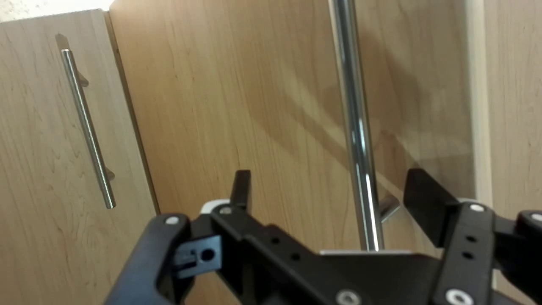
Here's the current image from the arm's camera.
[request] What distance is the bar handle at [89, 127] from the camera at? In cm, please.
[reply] 38.8
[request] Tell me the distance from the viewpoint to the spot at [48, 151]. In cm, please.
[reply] 41.2
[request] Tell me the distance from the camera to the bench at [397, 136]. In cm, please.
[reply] not in the image
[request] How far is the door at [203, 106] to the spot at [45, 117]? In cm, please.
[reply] 20.2
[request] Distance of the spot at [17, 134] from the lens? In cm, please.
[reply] 40.3
